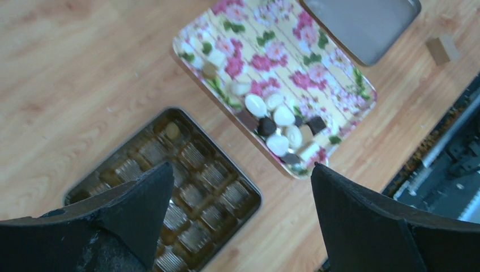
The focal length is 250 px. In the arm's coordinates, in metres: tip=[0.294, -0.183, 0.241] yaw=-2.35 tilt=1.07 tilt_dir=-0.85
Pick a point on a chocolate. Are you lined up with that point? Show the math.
Chocolate: pixel (267, 126)
Going straight down, the gripper lands at: (223, 175)
Gap right in the picture ≈ 0.064 m
Gap up in the picture ≈ 0.075 m
Picture right, in the arm's axes = (cos(yaw), sin(yaw)) = (cos(-2.35), sin(-2.35)) = (-0.703, -0.711)
Picture up, in the arm's axes = (-sin(yaw), cos(yaw)) = (0.711, -0.703)
Move = gap right · picture right + gap up · picture up = 0.064 · (-0.703, -0.711) + 0.075 · (0.711, -0.703) = (0.008, -0.098) m
Target = tip + move = (0.294, -0.183) + (0.008, -0.098) = (0.302, -0.281) m
Length of the move = √(0.008² + (-0.098)²) = 0.098 m
Lined up (within 0.02 m)? 0.098 ≥ 0.02, so no
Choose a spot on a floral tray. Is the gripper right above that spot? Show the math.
Floral tray: pixel (285, 58)
Going straight down, the gripper lands at: (223, 175)
Gap right in the picture ≈ 0.098 m
Gap up in the picture ≈ 0.194 m
Picture right, in the arm's axes = (cos(yaw), sin(yaw)) = (cos(-2.35), sin(-2.35)) = (-0.703, -0.711)
Picture up, in the arm's axes = (-sin(yaw), cos(yaw)) = (0.711, -0.703)
Move = gap right · picture right + gap up · picture up = 0.098 · (-0.703, -0.711) + 0.194 · (0.711, -0.703) = (0.069, -0.206) m
Target = tip + move = (0.294, -0.183) + (0.069, -0.206) = (0.363, -0.389) m
Length of the move = √(0.069² + (-0.206)²) = 0.217 m
Lined up (within 0.02 m)? 0.217 ≥ 0.02, so no
